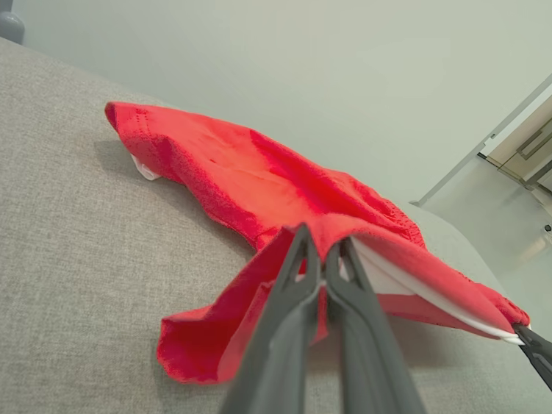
Q: camera to point (130, 333) distance pls
Measure in cm.
A: 18.0
Q: Judging by depth only, is point (481, 89) nearer to the viewer than point (342, 19)?
A: no
Q: the depth at point (15, 199)? Measure in cm.
A: 19.7
